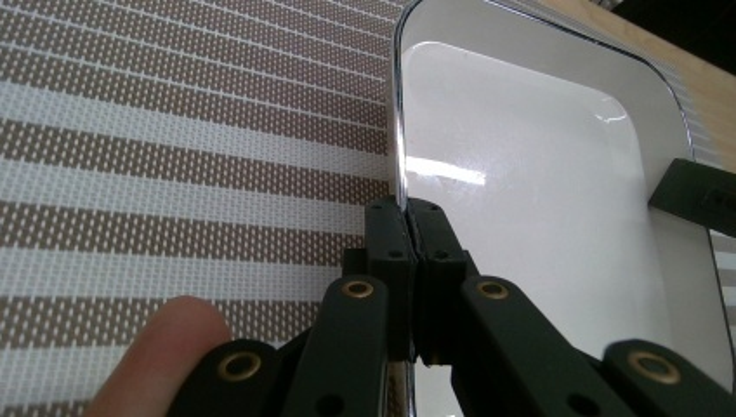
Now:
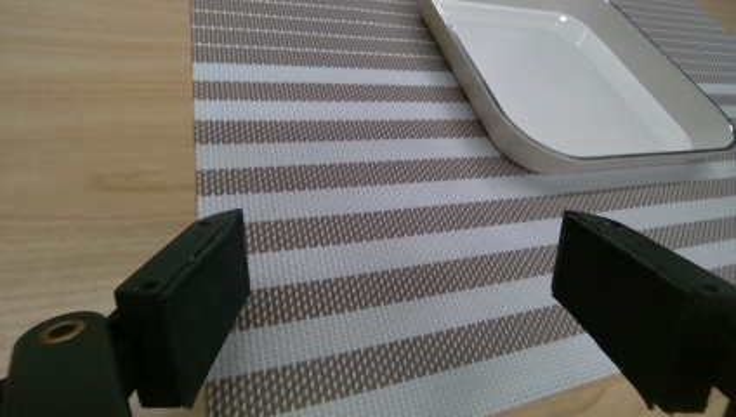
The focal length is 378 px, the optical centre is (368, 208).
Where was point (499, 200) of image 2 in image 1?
hidden
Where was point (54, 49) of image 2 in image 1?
out of view
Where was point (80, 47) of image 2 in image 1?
out of view
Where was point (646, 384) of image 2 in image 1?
on the gripper
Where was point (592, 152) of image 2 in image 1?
hidden
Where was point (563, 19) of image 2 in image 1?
[533, 91]
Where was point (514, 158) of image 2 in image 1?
hidden
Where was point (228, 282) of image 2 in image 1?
on the gripper
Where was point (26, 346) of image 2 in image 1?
on the gripper
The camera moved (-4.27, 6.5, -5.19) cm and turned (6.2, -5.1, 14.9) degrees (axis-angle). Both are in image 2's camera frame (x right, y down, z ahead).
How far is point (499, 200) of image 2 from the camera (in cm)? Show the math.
Same point in image 1: hidden, so can't triangulate
Depth ≈ 15.6 cm
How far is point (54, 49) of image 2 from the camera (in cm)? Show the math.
Same point in image 1: out of view, so can't triangulate
Depth ≈ 14.2 cm
